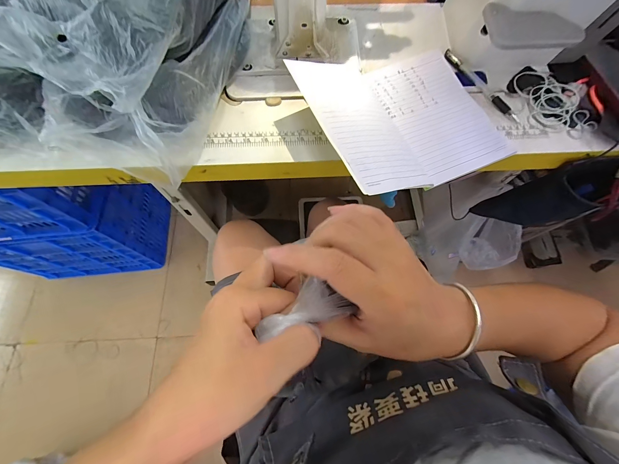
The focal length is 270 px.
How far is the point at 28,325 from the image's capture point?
96.3cm

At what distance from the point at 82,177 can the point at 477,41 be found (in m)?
0.60

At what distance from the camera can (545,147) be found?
0.38 m

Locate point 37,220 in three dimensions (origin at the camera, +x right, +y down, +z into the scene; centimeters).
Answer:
(-66.2, -2.7, 65.8)

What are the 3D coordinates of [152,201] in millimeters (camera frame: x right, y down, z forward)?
(-606, -119, 1044)

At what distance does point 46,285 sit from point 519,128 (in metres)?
1.49

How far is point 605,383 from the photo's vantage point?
0.21m

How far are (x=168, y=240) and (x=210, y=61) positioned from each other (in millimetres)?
908

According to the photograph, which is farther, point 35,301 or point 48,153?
point 35,301

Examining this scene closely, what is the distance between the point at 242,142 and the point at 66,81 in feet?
0.67

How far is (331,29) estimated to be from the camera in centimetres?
42.2

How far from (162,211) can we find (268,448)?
3.363 ft

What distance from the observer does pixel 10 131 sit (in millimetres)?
329

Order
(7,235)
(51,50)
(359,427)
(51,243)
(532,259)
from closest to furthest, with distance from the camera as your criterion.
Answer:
(359,427)
(51,50)
(7,235)
(51,243)
(532,259)

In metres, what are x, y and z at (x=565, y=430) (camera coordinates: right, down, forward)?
(0.161, 0.125, 0.170)

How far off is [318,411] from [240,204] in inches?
36.67

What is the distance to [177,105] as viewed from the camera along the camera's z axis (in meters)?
0.34

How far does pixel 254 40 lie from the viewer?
1.331ft

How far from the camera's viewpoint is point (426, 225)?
95.3 centimetres

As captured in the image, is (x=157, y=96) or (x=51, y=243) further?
(x=51, y=243)

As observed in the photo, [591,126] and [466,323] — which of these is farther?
[591,126]

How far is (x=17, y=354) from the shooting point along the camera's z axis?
36.51 inches

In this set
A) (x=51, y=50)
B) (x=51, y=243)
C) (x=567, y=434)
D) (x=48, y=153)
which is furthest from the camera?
(x=51, y=243)
